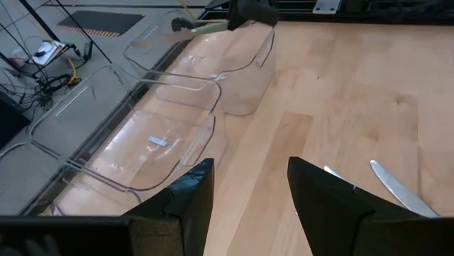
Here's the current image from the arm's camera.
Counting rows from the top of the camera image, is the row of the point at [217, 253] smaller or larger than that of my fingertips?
larger
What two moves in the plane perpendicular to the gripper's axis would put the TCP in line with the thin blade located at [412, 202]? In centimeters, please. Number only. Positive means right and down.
(20.2, 11.3)
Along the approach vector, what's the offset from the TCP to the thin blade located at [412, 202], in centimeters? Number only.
12.2
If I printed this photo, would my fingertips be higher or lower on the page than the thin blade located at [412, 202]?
higher
